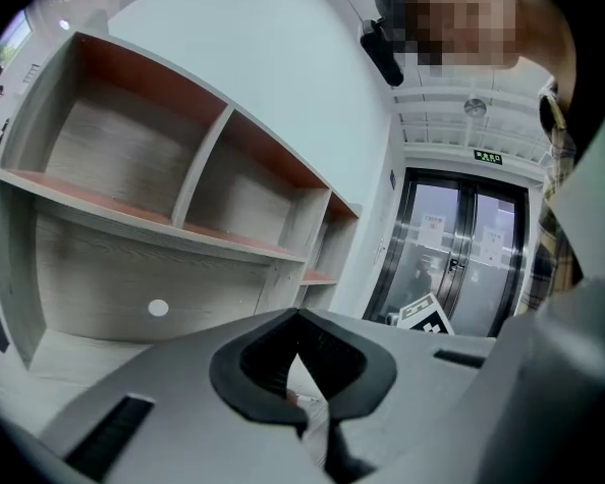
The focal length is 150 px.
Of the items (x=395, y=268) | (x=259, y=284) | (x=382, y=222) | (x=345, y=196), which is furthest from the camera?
(x=395, y=268)

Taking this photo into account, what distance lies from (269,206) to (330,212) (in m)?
0.31

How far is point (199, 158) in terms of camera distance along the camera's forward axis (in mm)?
176

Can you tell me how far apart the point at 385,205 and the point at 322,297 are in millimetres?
1343

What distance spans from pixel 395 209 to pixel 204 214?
7.349 ft

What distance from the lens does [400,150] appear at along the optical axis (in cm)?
161.1

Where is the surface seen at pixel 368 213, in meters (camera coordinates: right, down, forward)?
(0.465, -0.199, 1.028)

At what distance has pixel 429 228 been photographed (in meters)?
1.88

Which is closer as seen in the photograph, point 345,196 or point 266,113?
point 266,113

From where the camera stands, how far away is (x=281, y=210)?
1.562 feet

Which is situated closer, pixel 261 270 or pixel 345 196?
pixel 261 270

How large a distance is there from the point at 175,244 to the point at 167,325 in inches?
9.13

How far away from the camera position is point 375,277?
1.93 m

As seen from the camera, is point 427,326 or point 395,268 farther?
point 395,268

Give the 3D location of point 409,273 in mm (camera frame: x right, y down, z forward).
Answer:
(1550, 466, 1955)

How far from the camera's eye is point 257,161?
367 millimetres

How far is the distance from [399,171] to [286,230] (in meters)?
2.06

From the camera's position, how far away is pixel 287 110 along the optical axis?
0.38 metres

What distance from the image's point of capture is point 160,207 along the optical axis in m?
0.24

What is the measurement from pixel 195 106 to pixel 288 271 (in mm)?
442

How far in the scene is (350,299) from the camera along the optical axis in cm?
136.3

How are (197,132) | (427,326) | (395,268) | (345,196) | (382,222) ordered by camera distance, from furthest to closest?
(395,268) → (382,222) → (345,196) → (197,132) → (427,326)

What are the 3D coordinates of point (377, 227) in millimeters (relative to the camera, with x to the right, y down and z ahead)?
(747, -139, 1445)
